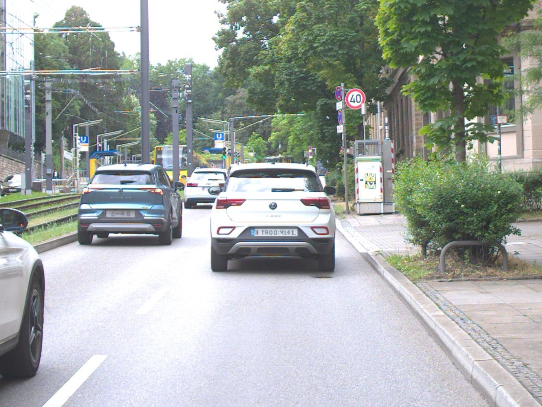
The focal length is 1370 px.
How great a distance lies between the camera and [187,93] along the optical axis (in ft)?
255

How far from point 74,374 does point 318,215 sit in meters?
8.76

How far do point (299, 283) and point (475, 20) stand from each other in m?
4.01

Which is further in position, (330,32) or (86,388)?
(330,32)

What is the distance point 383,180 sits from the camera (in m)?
37.6

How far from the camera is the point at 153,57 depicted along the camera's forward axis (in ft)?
167

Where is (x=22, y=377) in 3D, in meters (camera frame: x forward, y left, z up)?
(8.91, 1.61, -1.12)

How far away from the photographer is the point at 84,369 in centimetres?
1023

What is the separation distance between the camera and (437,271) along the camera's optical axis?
647 inches

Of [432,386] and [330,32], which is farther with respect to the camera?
[330,32]

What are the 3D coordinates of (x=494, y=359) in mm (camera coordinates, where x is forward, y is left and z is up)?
(9628, -1572, -1088)

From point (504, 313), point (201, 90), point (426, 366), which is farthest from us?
point (201, 90)

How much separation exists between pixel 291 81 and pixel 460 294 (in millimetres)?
42828

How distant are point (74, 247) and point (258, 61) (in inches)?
1414

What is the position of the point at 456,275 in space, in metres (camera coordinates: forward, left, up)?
(15.69, -2.13, -0.83)

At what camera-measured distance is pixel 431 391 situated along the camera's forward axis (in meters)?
9.31

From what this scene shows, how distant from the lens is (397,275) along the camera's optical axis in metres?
17.5

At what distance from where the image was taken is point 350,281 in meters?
18.0

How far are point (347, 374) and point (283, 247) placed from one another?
8.27 m

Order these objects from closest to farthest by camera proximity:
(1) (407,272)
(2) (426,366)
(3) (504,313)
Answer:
(2) (426,366) → (3) (504,313) → (1) (407,272)

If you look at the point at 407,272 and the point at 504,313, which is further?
the point at 407,272

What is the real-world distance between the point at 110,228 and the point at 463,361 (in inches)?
601

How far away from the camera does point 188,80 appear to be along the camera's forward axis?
3058 inches
